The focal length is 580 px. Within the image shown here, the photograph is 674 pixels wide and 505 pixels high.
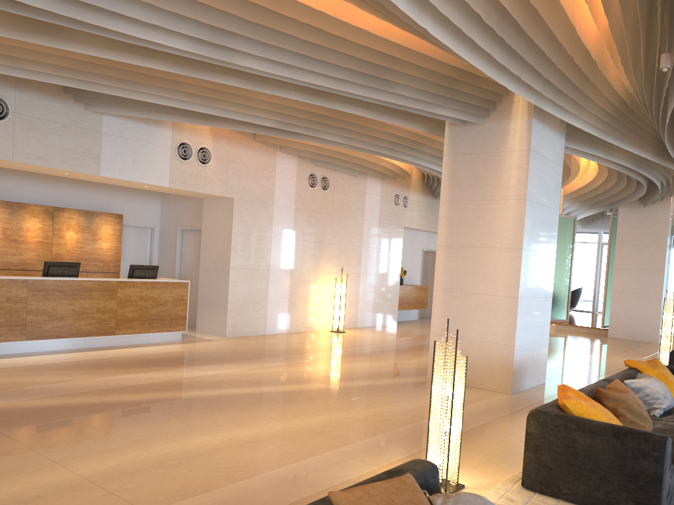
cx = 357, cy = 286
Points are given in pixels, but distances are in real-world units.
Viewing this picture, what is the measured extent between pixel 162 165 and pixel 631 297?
40.2ft

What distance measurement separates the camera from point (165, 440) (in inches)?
188

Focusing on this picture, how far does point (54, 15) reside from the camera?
5180 millimetres

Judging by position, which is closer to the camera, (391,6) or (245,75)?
(391,6)

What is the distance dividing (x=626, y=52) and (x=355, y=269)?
8200 millimetres

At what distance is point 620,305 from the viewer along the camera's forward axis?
15.7 meters

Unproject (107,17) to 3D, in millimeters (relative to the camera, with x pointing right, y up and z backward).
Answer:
(-2229, 2402, -5212)

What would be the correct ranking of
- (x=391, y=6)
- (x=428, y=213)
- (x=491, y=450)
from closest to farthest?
(x=391, y=6), (x=491, y=450), (x=428, y=213)

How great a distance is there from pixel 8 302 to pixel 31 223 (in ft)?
9.09

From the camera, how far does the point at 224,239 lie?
10957 millimetres

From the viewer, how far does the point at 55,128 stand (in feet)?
26.8

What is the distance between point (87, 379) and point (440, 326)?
452 centimetres

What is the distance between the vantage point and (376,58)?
6.39m

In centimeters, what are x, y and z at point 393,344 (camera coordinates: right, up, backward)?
(71, -115, -1155)

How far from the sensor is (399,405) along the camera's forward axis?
257 inches

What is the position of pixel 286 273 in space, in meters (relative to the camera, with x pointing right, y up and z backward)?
(-1.46, 0.27, -12.04)

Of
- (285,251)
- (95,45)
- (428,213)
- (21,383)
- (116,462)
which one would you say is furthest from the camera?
(428,213)

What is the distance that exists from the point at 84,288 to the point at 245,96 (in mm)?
3702

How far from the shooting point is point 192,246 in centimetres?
1202

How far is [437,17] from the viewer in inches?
194

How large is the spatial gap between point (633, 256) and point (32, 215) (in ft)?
46.0

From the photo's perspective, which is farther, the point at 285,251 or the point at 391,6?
the point at 285,251

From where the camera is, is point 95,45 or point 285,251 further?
point 285,251
